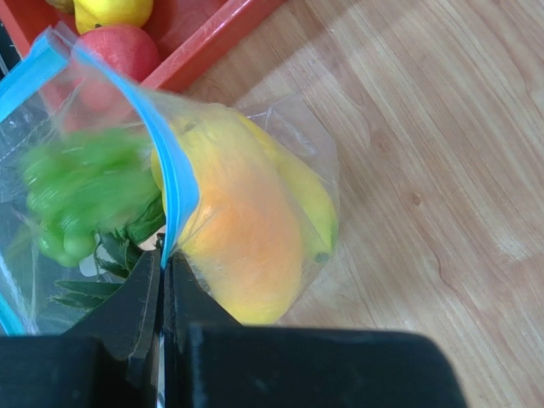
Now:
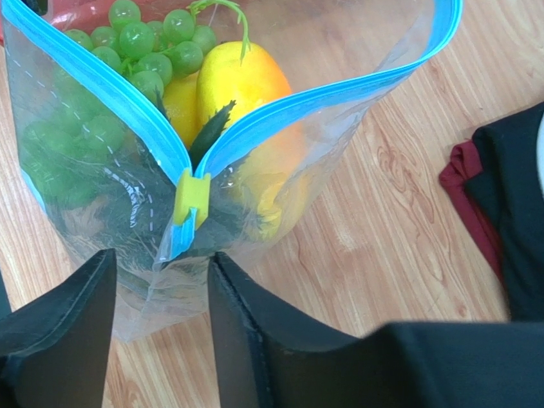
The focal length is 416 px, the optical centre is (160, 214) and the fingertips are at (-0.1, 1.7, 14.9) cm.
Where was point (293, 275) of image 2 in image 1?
[435, 296]
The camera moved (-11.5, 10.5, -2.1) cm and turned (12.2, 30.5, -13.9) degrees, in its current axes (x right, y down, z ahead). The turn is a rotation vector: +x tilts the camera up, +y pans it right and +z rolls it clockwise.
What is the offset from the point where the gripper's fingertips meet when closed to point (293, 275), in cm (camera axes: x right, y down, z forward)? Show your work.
Match in image 1: (435, 296)
Lens distortion: small
With the camera's turn undone = (435, 296) rotated by (-12.2, -30.5, 13.9) degrees = (158, 407)
Disparity in x = 158 - 293 = -135 px
Pixels from centre = 158 - 160 = -2 px
Depth = (focal length · move right - pixels from centre · move ahead) / disparity = (416 · (-11.5) - (-2) · (-2.1)) / (-135) = (-4784 - 4.2) / (-135) = -4788.2 / (-135) = 35.5 cm
Right of the camera = (x - centre x) · depth / focal length = (293 - 160) · 35.5 / 416 = 11.3 cm
Down from the camera = (y - centre y) · depth / focal length = (275 - 214) · 35.5 / 416 = 5.2 cm
From the fingertips = (right, down, depth) - fingertips = (11.3, 5.2, 35.5) - (-0.1, 1.7, 14.9) = (11.4, 3.5, 20.6) cm
Between the fingers? no
